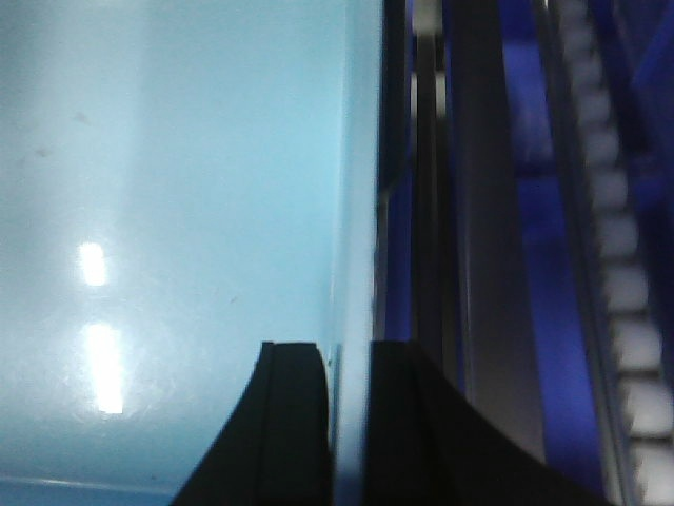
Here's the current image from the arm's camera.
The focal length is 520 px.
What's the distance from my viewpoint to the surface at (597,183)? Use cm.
About 37.5 centimetres from the camera.

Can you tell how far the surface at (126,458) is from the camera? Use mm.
Close to 184 millimetres.

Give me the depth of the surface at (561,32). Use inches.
It's roughly 17.7 inches from the lens.

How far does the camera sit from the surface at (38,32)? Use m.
Close to 0.223 metres.

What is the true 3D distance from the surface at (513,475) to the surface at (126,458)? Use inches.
approx 6.3 inches

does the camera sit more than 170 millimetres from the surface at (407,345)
No.

